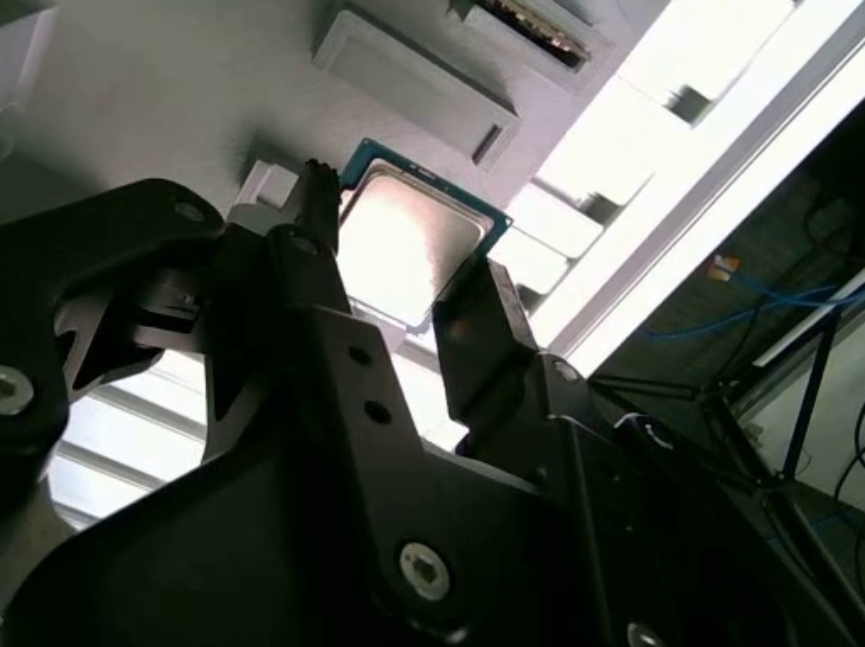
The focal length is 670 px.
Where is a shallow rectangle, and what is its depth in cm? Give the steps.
Location: (408, 81)
Edges: (328, 33), (508, 143)
Size in pixels = sqrt((508 - 328)**2 + (143 - 33)**2) = 211 px
Actual size ~ 5.8 cm
Depth = focal length * actual size / size in pixels = 670 * 5.8 / 211 = 18.4 cm
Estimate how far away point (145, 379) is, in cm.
26.3
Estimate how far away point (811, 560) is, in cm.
91.3
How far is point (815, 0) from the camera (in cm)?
18.1
